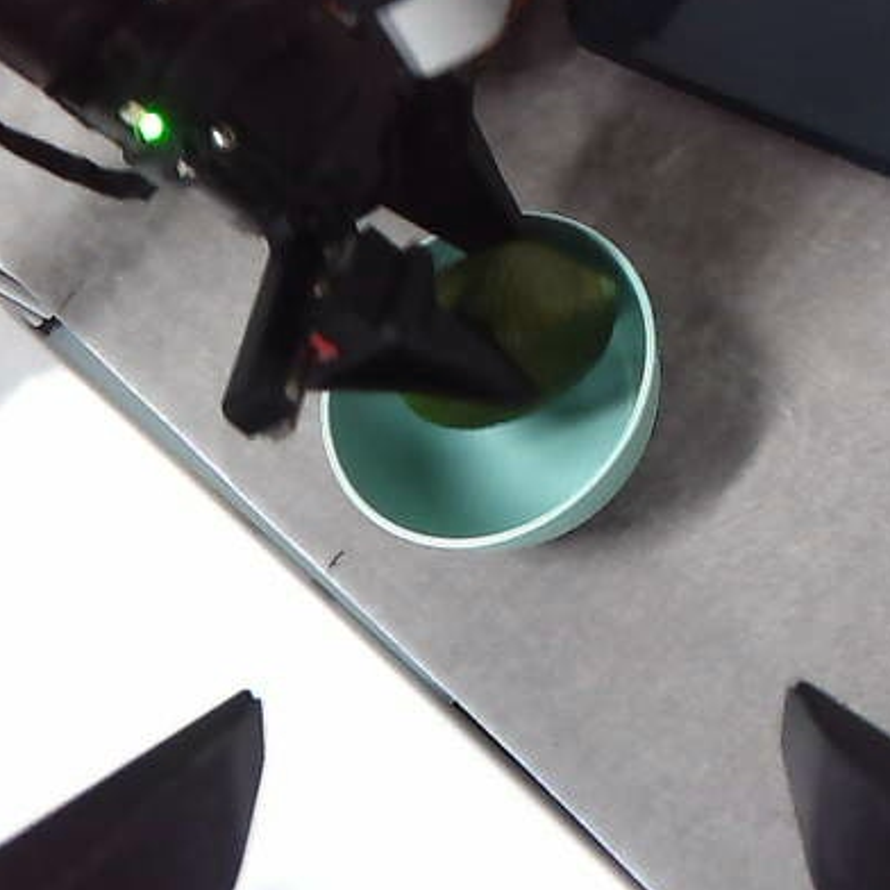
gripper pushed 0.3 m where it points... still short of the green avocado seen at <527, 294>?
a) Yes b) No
b
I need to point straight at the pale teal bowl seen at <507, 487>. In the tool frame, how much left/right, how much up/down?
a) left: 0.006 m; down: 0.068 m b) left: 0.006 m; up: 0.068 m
a
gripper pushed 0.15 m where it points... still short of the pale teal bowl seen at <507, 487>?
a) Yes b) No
a
